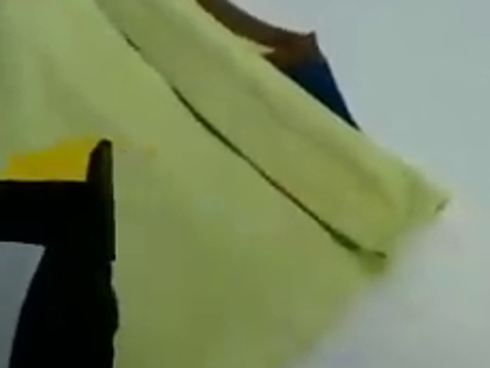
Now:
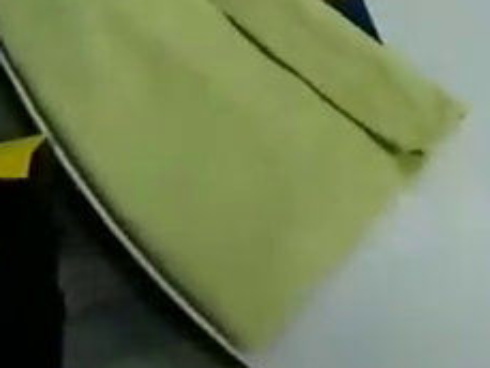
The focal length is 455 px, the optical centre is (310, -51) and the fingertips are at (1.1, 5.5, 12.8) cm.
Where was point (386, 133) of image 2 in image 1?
[345, 229]
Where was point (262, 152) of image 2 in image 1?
[199, 247]
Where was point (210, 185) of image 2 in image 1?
[142, 279]
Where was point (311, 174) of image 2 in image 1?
[257, 271]
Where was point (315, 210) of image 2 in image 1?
[257, 315]
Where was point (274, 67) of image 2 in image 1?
[221, 147]
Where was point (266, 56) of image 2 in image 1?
[213, 135]
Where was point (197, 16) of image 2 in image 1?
[143, 88]
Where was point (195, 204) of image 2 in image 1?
[125, 299]
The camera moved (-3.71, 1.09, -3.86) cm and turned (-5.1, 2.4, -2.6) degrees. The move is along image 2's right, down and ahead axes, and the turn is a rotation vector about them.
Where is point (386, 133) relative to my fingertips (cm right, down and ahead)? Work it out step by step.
In image 1: (345, 229)
Lens distortion: noticeable, but triangulation still works here
Without the rotation = (345, 229) rotated by (5.1, -2.4, 2.6) degrees = (313, 176)
Disparity in x = 313 - 386 = -73 px
Pixels from centre = 313 - 310 = 3 px
Depth = (focal length * move right - pixels from centre * move ahead) / disparity = (455 * (-3.71) - 3 * (-3.86)) / (-73) = (-1688.05 - (-11.58)) / (-73) = -1676.47 / (-73) = 23.0 cm
Right of the camera: about 4.1 cm
Down from the camera: about 10.0 cm
From the fingertips = (right, down, depth) - fingertips = (4.1, 10.0, 23.0) - (1.1, 5.5, 12.8) = (3.0, 4.5, 10.2) cm
Between the fingers? no
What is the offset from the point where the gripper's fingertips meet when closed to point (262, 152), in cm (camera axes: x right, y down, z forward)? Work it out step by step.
In image 1: (199, 247)
Lens distortion: too large to triangulate
Estimated depth: about 21.4 cm
Right of the camera: about -2.4 cm
Down from the camera: about 10.4 cm
From the fingertips = (right, down, depth) - fingertips = (-2.4, 10.4, 21.4) - (1.1, 5.5, 12.8) = (-3.5, 4.9, 8.6) cm
Between the fingers? no
